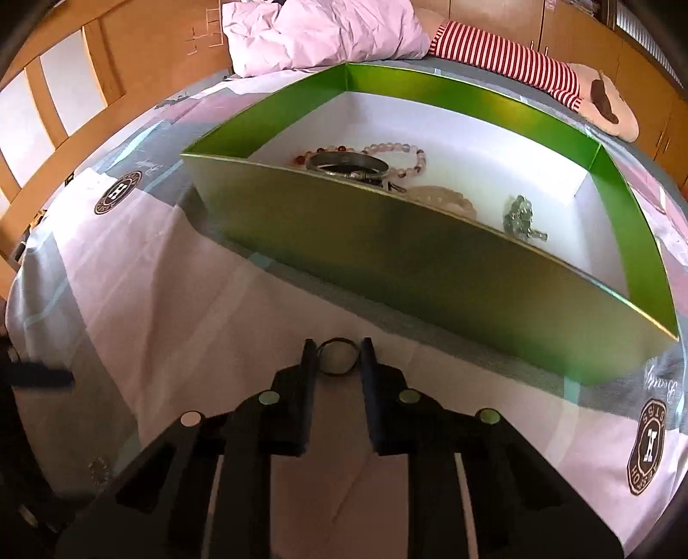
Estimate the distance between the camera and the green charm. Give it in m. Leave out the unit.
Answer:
0.159
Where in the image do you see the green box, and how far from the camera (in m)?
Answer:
(x=430, y=257), 0.093 m
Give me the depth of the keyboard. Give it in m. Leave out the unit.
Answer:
not in this picture
